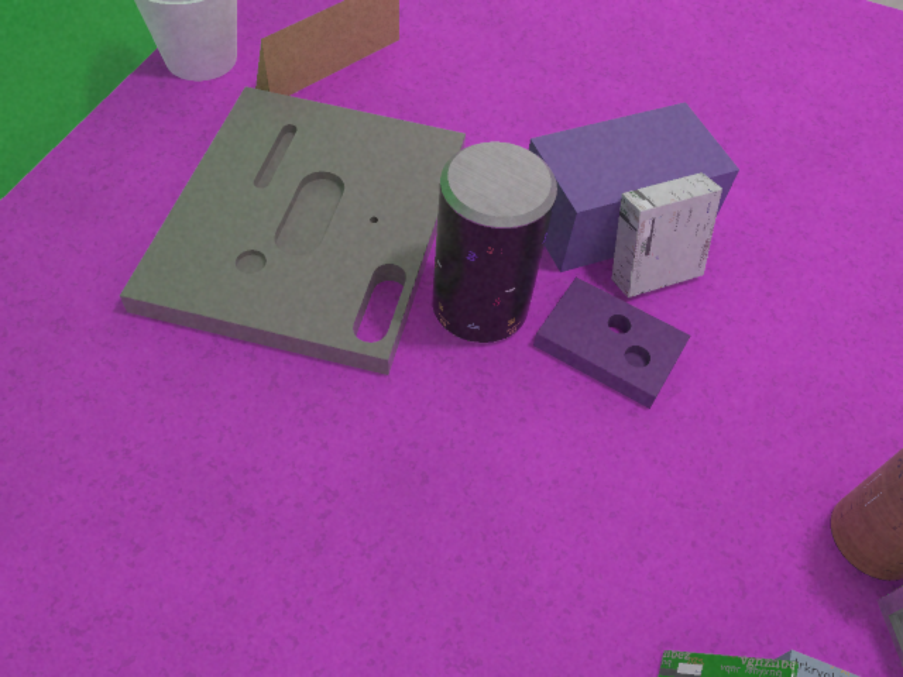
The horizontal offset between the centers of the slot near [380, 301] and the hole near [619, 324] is 15.8 cm.
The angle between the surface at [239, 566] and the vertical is 90 deg.
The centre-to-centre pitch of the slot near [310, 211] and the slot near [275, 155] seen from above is 6.2 cm.
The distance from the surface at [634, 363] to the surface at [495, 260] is 13.1 cm.
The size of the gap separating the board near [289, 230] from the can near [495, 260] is 1.2 cm.
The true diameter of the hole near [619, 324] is 1.6 cm.
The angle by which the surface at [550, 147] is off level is 0 deg.
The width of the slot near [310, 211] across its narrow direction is 3.3 cm.
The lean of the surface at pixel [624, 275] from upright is 0 deg.
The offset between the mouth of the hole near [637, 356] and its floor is 0.9 cm.
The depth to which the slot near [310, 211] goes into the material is 0.8 cm.
